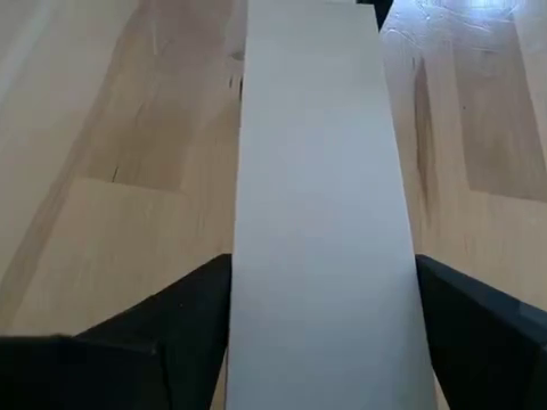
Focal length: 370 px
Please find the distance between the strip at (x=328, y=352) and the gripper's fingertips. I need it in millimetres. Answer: 24 mm.
